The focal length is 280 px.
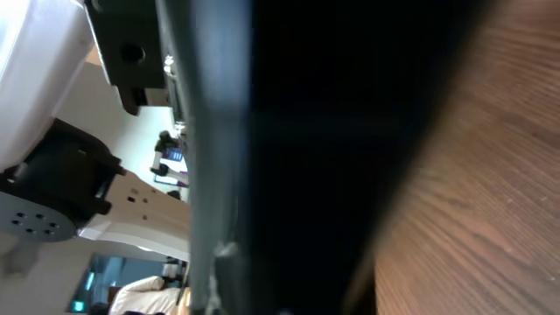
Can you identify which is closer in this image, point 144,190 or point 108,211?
point 108,211

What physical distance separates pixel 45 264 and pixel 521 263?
14.479 feet

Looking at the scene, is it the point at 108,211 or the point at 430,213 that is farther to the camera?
the point at 430,213

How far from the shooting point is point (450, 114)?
0.322 metres

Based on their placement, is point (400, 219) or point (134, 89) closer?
point (134, 89)

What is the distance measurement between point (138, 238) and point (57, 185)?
0.093 m

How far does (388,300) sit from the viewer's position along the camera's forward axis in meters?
0.341

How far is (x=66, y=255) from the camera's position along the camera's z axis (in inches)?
134.32

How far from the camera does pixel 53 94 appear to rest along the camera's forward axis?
0.644 feet

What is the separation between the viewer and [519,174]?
0.242 metres

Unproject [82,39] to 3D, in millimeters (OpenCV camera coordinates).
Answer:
(-122, -73, 175)

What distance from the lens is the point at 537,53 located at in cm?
25.2

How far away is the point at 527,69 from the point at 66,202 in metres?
0.429

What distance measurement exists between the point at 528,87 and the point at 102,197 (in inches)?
15.99

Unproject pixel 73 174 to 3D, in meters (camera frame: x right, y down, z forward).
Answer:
(-0.187, 0.017, 0.257)

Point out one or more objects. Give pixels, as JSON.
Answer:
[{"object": "dark band", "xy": [332, 157]}]

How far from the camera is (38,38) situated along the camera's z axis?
0.530 ft

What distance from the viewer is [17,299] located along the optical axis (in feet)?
10.304
